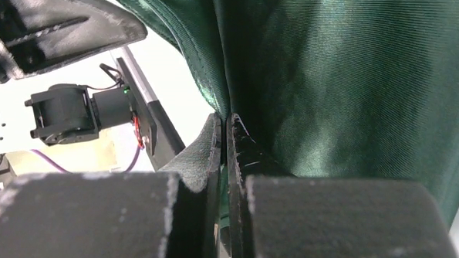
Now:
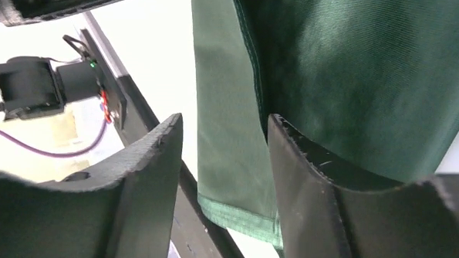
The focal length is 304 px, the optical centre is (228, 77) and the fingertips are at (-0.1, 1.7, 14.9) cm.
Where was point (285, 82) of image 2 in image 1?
[296, 99]
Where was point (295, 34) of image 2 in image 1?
[300, 48]
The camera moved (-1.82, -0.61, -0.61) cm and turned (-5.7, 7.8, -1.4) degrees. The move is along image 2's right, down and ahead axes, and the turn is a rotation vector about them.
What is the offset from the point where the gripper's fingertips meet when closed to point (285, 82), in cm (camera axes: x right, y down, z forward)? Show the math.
In image 1: (296, 99)
Lens distortion: small
Without the rotation = (296, 99) rotated by (5.7, -7.8, 1.4) degrees = (253, 70)
Shift in x = 253 - 285 = -32 px
Pixels from centre = 253 - 228 = 25 px
Depth = (focal length × move right - pixels from centre × move ahead) / shift = (304 × (-1.82) - 25 × (-0.61)) / (-32) = (-553.28 - (-15.25)) / (-32) = -538.03 / (-32) = 16.8 cm
Right of the camera = (x - centre x) × depth / focal length = (285 - 228) × 16.8 / 304 = 3.1 cm
Down from the camera = (y - centre y) × depth / focal length = (82 - 77) × 16.8 / 304 = 0.3 cm
Offset = (right, down, depth) - fingertips = (3.1, 0.3, 16.8) - (-0.1, 1.7, 14.9) = (3.2, -1.4, 1.9) cm
Is that point where the fingertips would close? no
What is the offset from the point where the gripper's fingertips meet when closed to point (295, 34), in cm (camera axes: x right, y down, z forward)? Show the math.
In image 1: (300, 48)
Lens distortion: small
Without the rotation = (300, 48) rotated by (5.7, -7.8, 1.4) degrees = (259, 19)
Shift in x = 259 - 295 = -36 px
Pixels from centre = 259 - 228 = 31 px
Depth = (focal length × move right - pixels from centre × move ahead) / shift = (304 × (-1.82) - 31 × (-0.61)) / (-36) = (-553.28 - (-18.91)) / (-36) = -534.37 / (-36) = 14.8 cm
Right of the camera = (x - centre x) × depth / focal length = (295 - 228) × 14.8 / 304 = 3.3 cm
Down from the camera = (y - centre y) × depth / focal length = (34 - 77) × 14.8 / 304 = -2.1 cm
Offset = (right, down, depth) - fingertips = (3.3, -2.1, 14.8) - (-0.1, 1.7, 14.9) = (3.4, -3.8, -0.1) cm
Is that point where the fingertips would close? no
